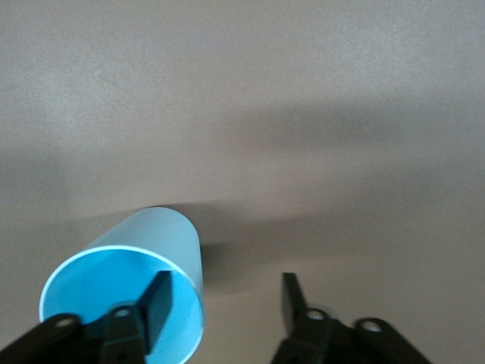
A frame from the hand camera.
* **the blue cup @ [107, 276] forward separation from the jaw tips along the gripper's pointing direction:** 2.1 centimetres
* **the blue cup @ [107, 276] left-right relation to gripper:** left
